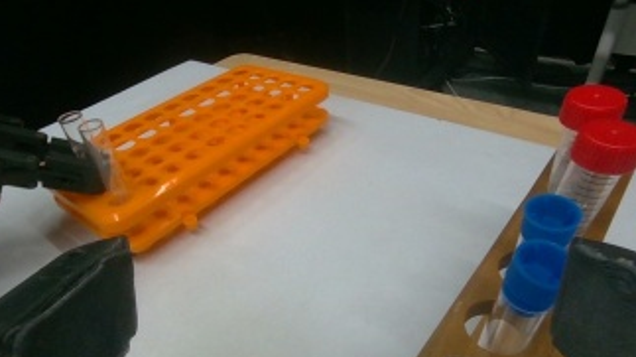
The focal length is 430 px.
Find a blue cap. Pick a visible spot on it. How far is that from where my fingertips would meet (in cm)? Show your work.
Where the fingertips would meet: pixel (332, 253), depth ≈ 11.2 cm
Blue cap: pixel (538, 261), depth ≈ 11.8 cm
Ahead = object depth − fingertip depth = 11.8 − 11.2 = 0.6 cm
Right of the fingertips ≈ 5.8 cm
Down from the fingertips ≈ 0.3 cm
Straight-line distance = √(ahead² + right² + down²) = √(0.6² + 5.8² + 0.3²) = 5.8 cm
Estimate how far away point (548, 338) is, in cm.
14.2
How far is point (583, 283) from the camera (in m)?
0.077
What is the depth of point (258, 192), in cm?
36.6
